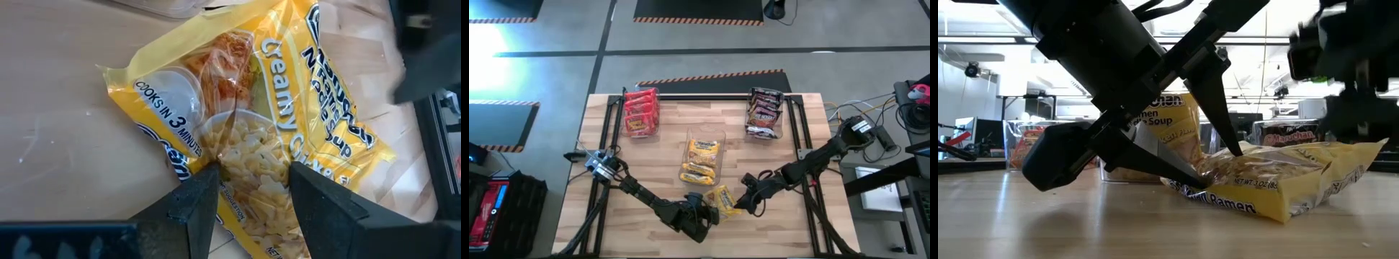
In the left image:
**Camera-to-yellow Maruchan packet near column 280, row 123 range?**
9.9 cm.

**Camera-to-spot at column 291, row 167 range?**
10.0 cm.

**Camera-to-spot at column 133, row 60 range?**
8.5 cm.

